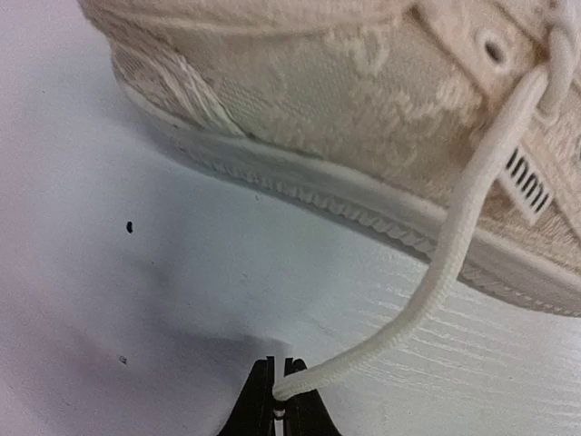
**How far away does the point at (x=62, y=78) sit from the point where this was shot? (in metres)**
~0.132 m

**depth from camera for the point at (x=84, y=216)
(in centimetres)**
~12.2 cm

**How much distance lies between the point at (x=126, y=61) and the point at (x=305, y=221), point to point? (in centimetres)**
~7.5 cm

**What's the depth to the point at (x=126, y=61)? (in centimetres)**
~6.3 cm

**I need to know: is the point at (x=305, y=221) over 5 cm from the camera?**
yes

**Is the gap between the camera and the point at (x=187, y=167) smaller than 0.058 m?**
no

